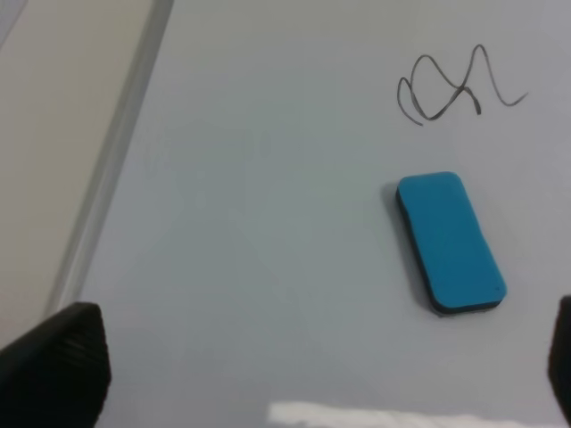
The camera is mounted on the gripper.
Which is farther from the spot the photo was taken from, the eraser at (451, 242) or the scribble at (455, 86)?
The scribble
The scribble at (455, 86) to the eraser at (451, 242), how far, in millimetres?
145 millimetres
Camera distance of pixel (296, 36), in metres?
0.452 metres
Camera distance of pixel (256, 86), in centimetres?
42.3 centimetres
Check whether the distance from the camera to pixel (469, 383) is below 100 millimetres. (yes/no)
No
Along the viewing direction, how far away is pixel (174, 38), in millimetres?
450 millimetres
